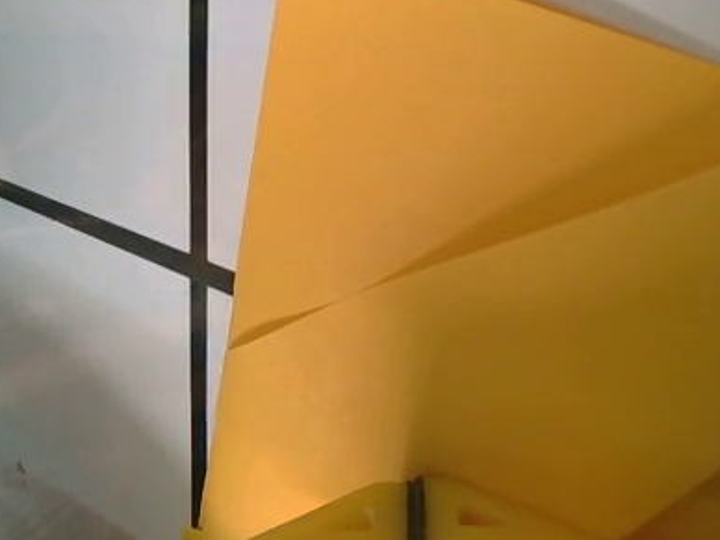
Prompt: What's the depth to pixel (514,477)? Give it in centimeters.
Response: Maybe 8.4 cm.

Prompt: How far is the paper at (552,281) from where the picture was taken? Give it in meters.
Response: That's 0.075 m.

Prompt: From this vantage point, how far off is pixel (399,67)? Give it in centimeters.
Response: It's roughly 8.0 cm from the lens.

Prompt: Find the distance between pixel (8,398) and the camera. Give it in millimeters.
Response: 168 mm.

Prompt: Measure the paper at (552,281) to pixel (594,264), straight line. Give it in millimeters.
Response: Estimated: 5 mm.

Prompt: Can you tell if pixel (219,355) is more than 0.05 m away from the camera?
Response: Yes

